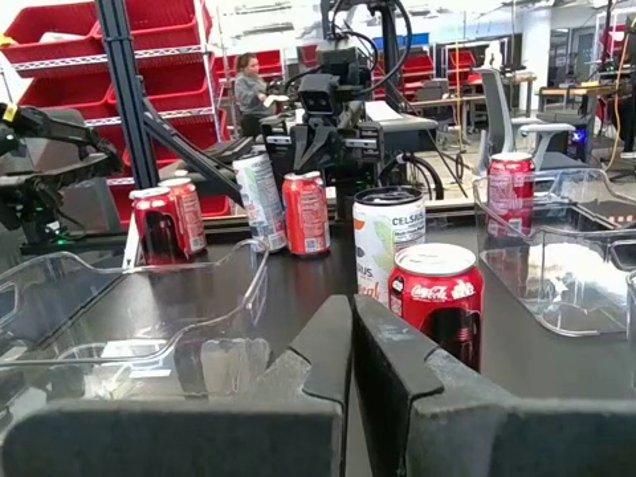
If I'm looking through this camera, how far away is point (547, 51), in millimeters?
3687 mm.
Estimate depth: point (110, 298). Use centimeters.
56.2 cm.
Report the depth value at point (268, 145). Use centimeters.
65.3 cm.
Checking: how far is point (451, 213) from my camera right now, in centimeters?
75.7 cm.
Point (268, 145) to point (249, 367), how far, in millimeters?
373 mm.
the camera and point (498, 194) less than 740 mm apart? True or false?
True.
